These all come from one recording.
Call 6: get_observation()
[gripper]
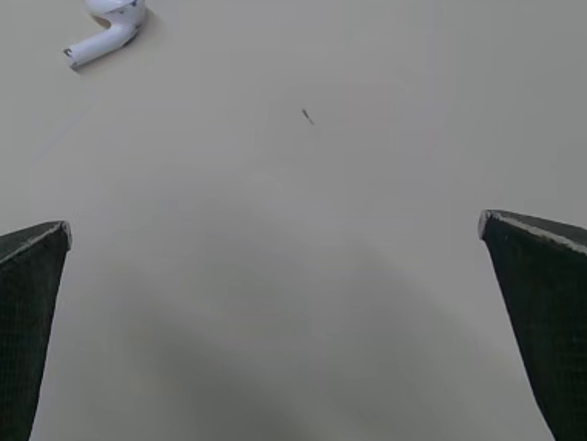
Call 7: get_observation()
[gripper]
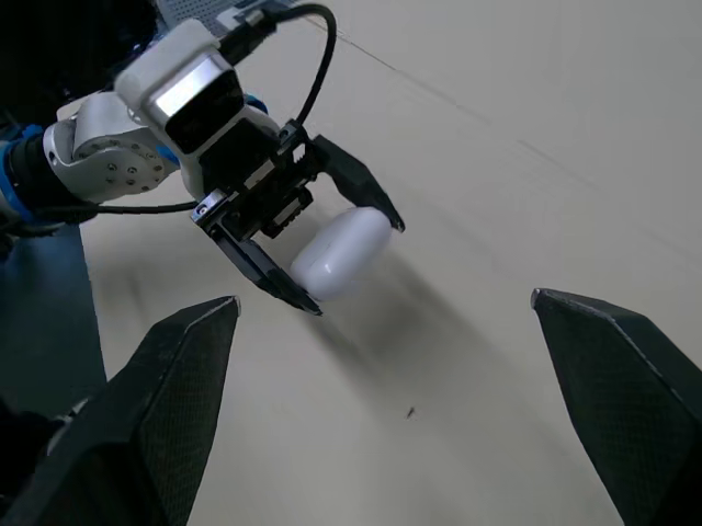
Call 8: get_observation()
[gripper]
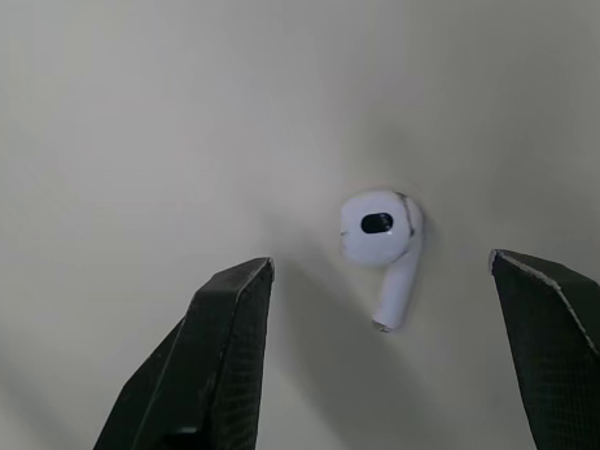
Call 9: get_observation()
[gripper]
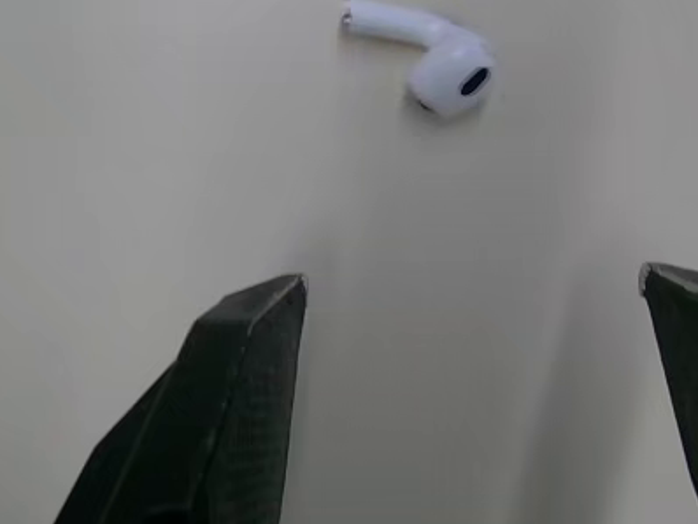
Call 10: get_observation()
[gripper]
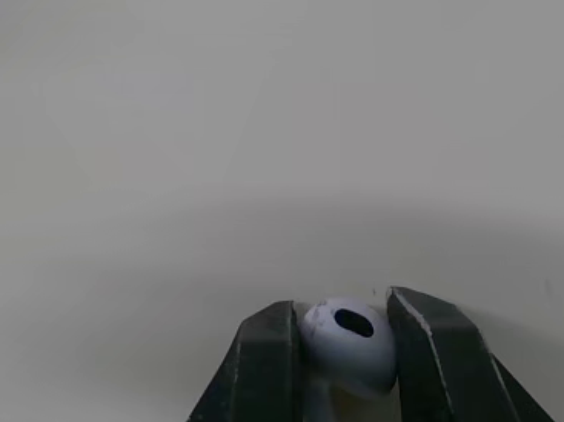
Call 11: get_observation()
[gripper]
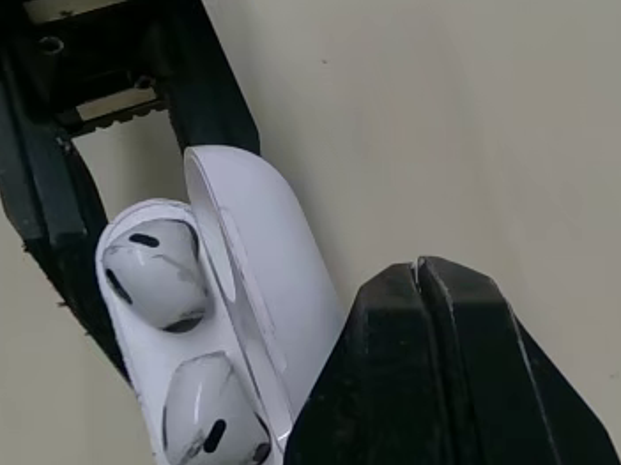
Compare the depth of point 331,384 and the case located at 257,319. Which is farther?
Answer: case located at 257,319
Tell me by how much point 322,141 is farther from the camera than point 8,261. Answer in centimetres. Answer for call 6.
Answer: 10.7
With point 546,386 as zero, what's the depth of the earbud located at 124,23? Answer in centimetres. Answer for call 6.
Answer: 9.3
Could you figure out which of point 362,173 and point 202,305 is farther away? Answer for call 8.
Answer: point 362,173
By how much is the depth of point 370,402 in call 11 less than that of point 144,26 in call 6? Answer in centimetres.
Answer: 12.3
